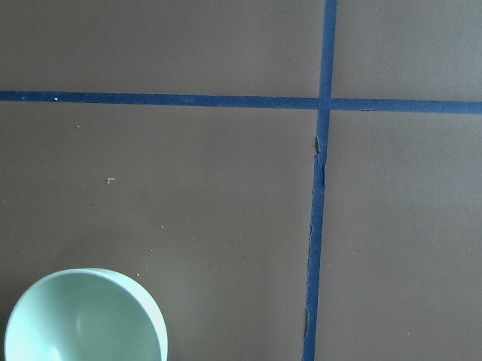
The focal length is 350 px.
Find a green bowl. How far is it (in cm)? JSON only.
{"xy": [84, 313], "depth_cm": 32.1}
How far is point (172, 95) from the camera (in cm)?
31.7
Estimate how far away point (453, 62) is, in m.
0.29
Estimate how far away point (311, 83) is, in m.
0.30
